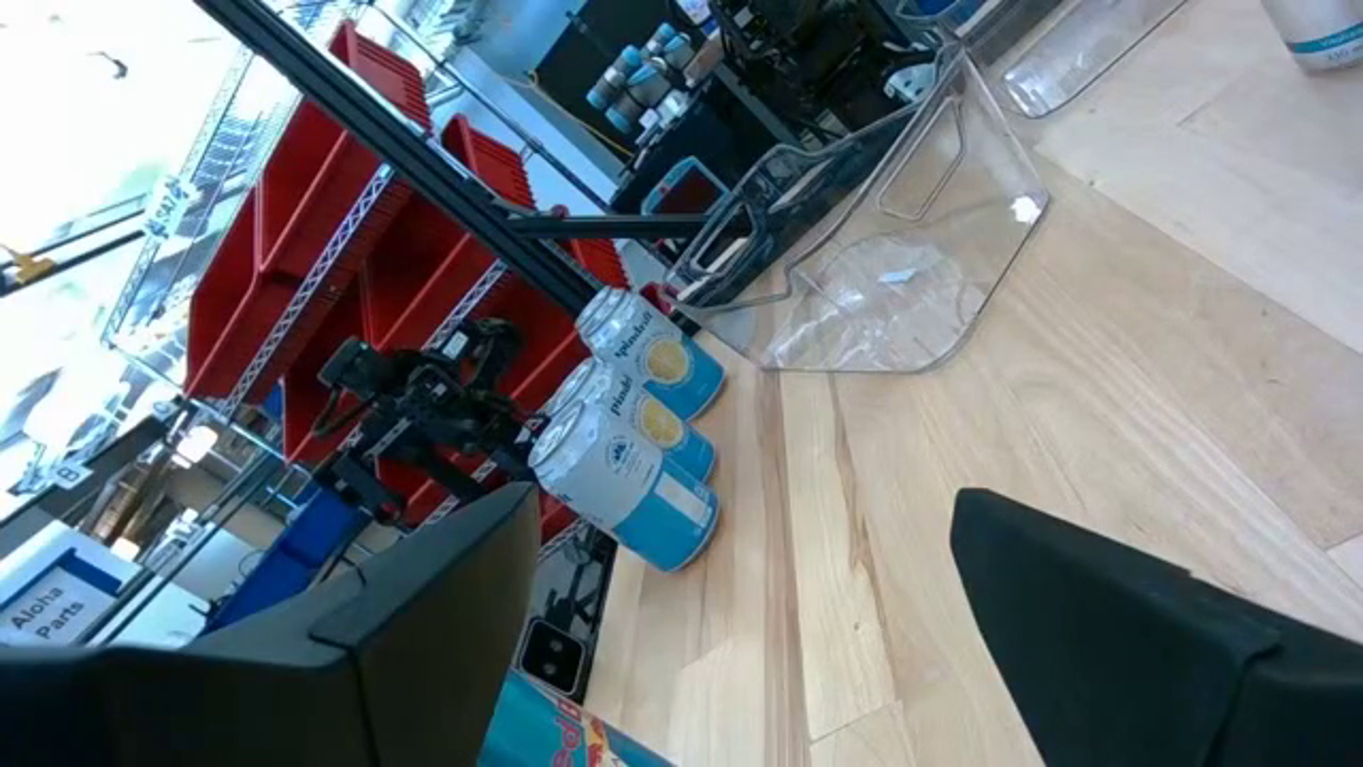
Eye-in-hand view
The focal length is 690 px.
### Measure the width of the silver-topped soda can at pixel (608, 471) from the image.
around 6.3 cm

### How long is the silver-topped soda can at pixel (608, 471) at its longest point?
around 12.6 cm

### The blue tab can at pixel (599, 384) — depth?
around 48.6 cm

